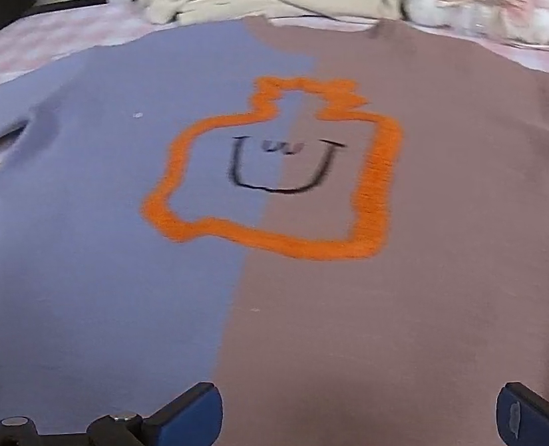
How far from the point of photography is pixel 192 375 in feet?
0.644

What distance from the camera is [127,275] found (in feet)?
0.786

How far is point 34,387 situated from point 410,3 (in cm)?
45.9

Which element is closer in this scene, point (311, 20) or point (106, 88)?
point (106, 88)

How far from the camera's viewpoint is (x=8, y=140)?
1.211 ft

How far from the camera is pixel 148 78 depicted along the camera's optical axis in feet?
1.261

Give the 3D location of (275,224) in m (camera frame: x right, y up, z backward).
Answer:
(0.000, -0.001, -0.259)

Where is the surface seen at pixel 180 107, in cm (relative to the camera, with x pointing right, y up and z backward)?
(-6.9, 8.3, -34.9)

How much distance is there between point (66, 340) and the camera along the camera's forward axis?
0.703ft

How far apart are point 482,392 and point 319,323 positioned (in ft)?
0.252

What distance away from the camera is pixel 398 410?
18.1 cm

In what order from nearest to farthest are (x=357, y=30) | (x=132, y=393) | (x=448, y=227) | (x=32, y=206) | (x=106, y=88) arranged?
1. (x=132, y=393)
2. (x=448, y=227)
3. (x=32, y=206)
4. (x=106, y=88)
5. (x=357, y=30)

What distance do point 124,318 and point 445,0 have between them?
1.351 ft

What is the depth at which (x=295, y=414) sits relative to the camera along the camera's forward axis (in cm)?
18.4

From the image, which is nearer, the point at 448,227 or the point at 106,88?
the point at 448,227

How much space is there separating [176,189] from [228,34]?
214 millimetres

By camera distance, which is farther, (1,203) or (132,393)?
(1,203)

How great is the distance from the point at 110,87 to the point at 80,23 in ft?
0.837

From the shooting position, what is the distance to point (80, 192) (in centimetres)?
29.3

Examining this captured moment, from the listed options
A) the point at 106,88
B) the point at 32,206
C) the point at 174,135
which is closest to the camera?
the point at 32,206

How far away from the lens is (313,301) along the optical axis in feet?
0.729

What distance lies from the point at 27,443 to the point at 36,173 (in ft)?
0.909

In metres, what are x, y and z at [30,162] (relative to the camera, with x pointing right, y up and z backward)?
(-0.177, 0.046, -0.327)
